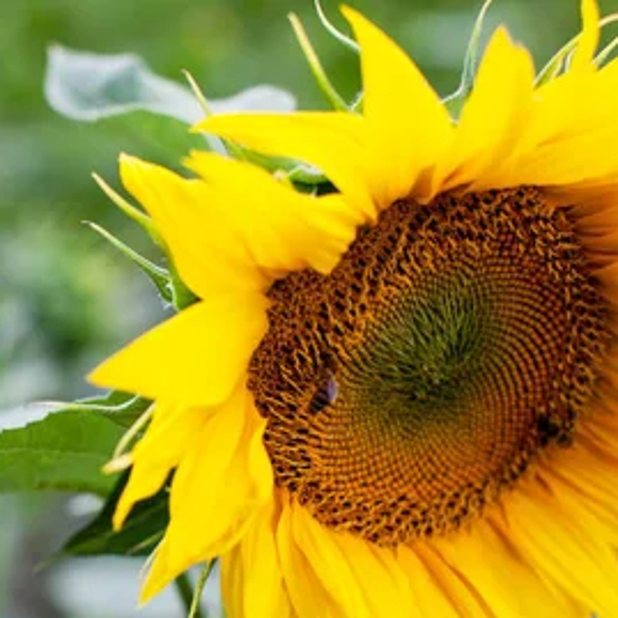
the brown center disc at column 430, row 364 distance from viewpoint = 26.3 in
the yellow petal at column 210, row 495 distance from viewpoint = 23.5 in
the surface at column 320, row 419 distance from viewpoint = 25.7 in
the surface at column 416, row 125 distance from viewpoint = 23.2 in
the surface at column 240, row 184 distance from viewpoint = 22.9 in
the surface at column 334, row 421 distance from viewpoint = 25.9 in
